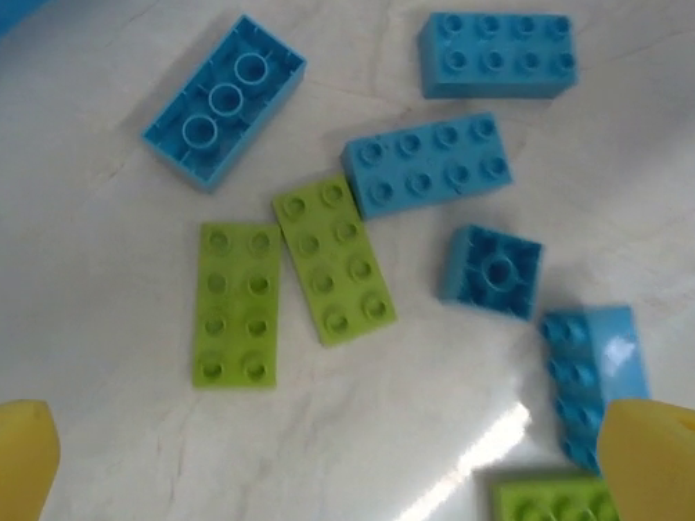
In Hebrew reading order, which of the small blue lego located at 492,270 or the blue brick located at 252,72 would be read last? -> The blue brick
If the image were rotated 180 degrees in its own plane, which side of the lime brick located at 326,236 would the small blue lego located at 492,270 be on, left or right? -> Left
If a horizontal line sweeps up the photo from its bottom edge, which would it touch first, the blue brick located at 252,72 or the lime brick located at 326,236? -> The lime brick
